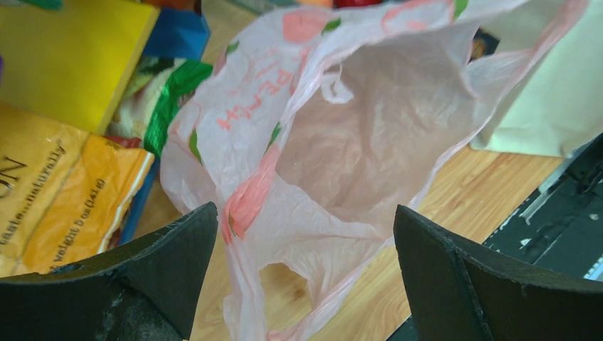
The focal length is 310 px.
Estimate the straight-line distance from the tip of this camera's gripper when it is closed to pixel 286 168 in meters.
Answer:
0.247

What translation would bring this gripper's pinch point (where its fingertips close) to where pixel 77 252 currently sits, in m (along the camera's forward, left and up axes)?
(0.101, 0.188, -0.048)

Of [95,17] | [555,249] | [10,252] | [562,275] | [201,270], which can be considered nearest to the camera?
[562,275]

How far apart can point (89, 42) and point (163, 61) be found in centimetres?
8.4

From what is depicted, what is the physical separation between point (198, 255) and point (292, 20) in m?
0.263

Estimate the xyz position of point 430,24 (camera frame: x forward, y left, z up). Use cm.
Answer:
(22.9, -9.3, 11.2)

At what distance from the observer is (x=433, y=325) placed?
4.00 inches

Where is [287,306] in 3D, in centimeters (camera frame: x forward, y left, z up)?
(39.8, 2.6, -17.4)

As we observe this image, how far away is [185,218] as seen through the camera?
11.7 cm

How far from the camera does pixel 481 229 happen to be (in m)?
0.428

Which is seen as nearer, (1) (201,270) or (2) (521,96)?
(1) (201,270)

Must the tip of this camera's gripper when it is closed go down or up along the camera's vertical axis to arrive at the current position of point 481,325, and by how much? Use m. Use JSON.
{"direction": "down", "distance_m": 0.020}

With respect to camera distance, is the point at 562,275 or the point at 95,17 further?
the point at 95,17

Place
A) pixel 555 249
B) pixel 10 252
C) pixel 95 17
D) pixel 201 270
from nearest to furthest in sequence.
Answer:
pixel 201 270, pixel 10 252, pixel 95 17, pixel 555 249

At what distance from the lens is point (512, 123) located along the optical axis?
41.3 centimetres

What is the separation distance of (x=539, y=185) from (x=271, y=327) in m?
0.430

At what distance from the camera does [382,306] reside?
15.71 inches

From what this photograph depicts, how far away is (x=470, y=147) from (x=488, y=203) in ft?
0.286

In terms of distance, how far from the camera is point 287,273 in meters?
0.409

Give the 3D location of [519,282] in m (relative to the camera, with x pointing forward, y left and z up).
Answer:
(0.063, -0.044, -0.023)

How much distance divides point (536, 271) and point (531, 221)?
44.2cm

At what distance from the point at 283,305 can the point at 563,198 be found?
425 millimetres

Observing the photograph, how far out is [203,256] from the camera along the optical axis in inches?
5.03

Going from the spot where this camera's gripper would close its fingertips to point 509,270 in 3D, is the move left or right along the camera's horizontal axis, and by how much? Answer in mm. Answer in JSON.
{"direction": "right", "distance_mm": 51}

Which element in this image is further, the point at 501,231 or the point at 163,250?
the point at 501,231

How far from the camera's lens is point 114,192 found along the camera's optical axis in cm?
26.6

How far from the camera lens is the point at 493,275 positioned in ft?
0.231
